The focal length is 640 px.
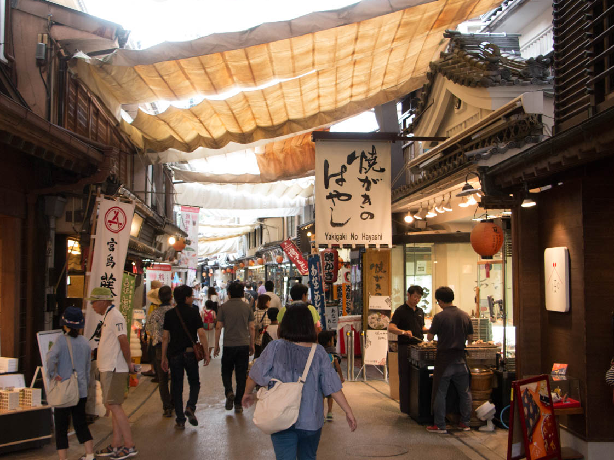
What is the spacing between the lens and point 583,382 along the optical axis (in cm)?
711

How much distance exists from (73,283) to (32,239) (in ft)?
8.65

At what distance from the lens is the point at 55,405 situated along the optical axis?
653 centimetres

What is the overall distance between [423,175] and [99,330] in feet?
23.5

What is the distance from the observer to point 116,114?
34.7 feet

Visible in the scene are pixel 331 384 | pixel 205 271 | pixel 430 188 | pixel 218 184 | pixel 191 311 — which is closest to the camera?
pixel 331 384

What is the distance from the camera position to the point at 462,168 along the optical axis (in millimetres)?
10044

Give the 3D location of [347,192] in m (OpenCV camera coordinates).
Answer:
(0.71, -0.67, 11.22)

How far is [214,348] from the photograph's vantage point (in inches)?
423

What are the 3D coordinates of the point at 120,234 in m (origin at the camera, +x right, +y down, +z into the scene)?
(-2.79, 0.07, 9.38)

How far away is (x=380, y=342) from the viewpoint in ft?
44.1

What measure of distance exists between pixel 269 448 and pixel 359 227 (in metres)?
4.45

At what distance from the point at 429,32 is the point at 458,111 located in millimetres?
2237

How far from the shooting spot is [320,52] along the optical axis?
10.0 metres

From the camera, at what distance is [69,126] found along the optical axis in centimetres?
1094

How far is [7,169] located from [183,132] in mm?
4511

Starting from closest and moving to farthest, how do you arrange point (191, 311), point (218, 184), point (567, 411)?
point (567, 411) → point (191, 311) → point (218, 184)

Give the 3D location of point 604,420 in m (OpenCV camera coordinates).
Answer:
(3.21, 2.06, 7.05)

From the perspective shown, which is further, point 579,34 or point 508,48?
point 508,48

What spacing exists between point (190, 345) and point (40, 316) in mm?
2367

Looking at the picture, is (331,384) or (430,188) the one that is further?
(430,188)

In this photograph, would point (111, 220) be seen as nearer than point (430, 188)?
Yes

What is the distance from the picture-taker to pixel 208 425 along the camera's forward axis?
934 centimetres
